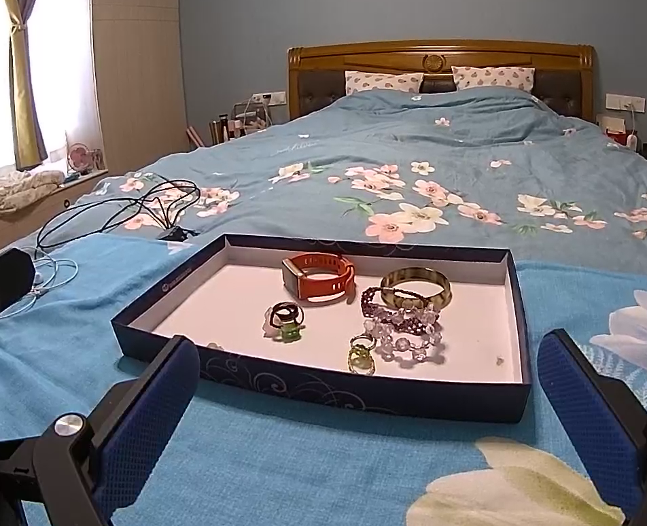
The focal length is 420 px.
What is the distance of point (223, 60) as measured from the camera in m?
2.608

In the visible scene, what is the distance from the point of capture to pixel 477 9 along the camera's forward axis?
1.875 m

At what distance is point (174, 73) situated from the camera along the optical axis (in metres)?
2.690

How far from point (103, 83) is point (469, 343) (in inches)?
103.90

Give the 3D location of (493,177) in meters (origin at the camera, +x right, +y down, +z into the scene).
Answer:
(0.432, -0.215, 0.985)

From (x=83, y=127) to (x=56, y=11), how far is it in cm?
82.5

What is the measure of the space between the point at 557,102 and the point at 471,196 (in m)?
1.455

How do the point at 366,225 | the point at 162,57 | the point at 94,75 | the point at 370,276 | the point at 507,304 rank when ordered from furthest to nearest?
the point at 162,57 → the point at 94,75 → the point at 366,225 → the point at 370,276 → the point at 507,304

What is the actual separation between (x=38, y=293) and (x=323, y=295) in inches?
12.97

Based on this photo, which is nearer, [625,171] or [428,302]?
[428,302]

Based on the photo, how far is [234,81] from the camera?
2.649 meters

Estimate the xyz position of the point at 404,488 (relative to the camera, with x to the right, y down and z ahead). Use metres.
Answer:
(0.039, 0.117, 0.191)

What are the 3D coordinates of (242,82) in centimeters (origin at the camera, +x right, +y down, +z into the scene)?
(-57.7, -121.2, 262.5)

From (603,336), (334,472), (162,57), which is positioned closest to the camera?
(334,472)

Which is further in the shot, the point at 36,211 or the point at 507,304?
the point at 36,211

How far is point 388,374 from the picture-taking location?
274 mm

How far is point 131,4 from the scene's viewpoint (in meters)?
2.151

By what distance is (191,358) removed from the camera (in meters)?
0.111

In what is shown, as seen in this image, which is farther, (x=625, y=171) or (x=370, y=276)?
(x=625, y=171)

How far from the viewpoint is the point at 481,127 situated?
1.592 m

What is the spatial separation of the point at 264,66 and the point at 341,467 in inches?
107.13

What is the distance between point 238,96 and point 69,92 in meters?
1.195

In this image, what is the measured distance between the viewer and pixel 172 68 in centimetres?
267.2
